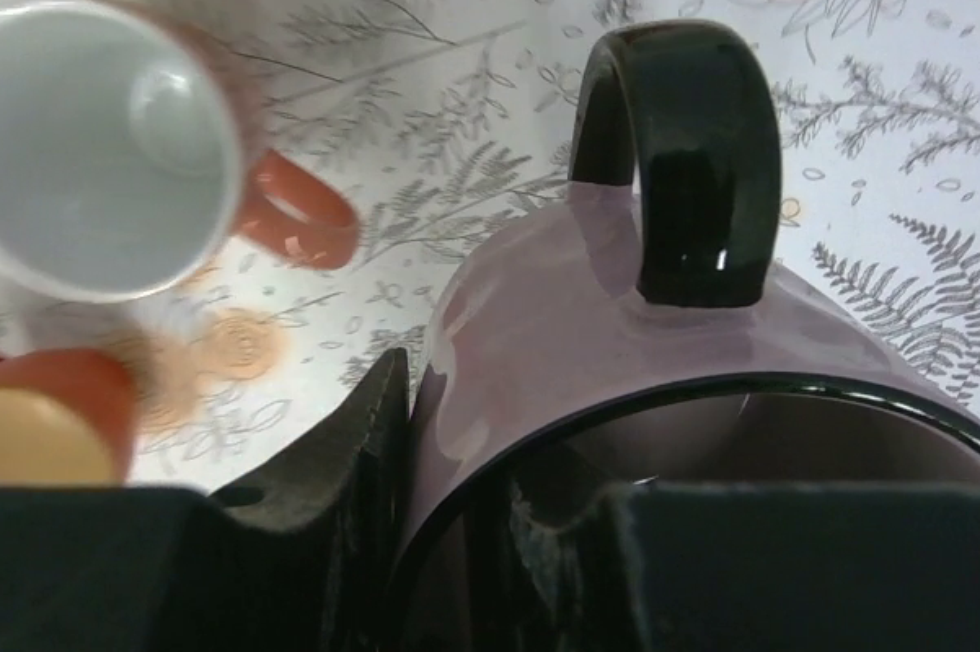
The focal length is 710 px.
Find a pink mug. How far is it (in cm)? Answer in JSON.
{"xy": [90, 150], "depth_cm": 18.4}
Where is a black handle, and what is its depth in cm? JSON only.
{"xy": [682, 157], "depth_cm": 8.1}
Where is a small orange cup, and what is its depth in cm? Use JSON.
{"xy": [17, 409], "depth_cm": 21.4}
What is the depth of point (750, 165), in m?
0.08
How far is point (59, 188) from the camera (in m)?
0.17
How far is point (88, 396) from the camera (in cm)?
22.8
